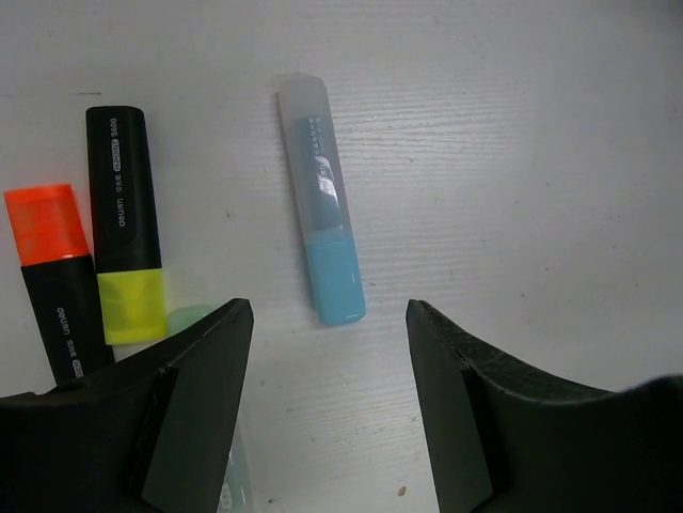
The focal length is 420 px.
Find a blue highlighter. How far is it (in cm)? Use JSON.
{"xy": [319, 204], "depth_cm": 19.6}
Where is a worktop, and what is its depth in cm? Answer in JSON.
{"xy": [511, 160], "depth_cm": 22.6}
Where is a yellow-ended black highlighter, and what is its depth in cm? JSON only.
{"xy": [122, 213], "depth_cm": 18.0}
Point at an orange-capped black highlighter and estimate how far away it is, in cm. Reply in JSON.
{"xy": [53, 278], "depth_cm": 17.6}
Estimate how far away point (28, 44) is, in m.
0.183
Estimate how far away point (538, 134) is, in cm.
22.8
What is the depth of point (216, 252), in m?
0.202
